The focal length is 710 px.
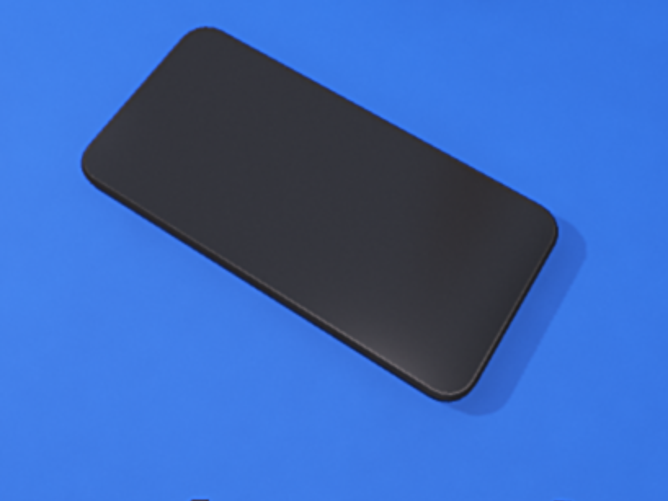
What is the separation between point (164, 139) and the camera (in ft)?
0.84

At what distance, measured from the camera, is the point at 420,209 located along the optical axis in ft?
0.80

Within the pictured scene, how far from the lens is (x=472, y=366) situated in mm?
224

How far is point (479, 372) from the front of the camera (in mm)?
224

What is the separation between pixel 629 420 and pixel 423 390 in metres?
0.07

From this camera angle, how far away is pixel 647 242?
244mm

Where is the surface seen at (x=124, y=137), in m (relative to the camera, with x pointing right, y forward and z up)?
(-0.074, 0.255, 0.040)

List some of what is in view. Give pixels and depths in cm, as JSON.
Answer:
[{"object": "phone", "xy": [325, 209], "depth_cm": 24.3}]

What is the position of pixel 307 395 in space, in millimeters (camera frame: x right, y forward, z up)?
(-8, 231, -46)

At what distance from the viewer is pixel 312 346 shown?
0.24 metres

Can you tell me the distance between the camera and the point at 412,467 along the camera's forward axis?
222 millimetres

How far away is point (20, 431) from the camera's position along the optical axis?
230 millimetres
